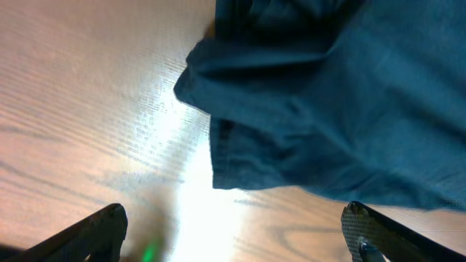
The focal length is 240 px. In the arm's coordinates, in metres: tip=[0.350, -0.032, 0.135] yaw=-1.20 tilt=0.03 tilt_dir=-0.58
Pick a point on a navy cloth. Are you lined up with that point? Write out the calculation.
Navy cloth: pixel (325, 79)
Going straight down, the gripper lands at: (230, 105)
Gap right in the picture ≈ 0.086 m
Gap up in the picture ≈ 0.023 m
Picture right, in the arm's axes = (cos(yaw), sin(yaw)) = (cos(-1.20), sin(-1.20)) = (0.362, -0.932)
Picture up, in the arm's axes = (-sin(yaw), cos(yaw)) = (0.932, 0.362)
Move = gap right × picture right + gap up × picture up = 0.086 × (0.362, -0.932) + 0.023 × (0.932, 0.362) = (0.053, -0.072) m
Target = tip + move = (0.350, -0.032) + (0.053, -0.072) = (0.403, -0.104) m
Length of the move = √(0.053² + (-0.072)²) = 0.089 m
Lined up (within 0.02 m)? 0.089 ≥ 0.02, so no
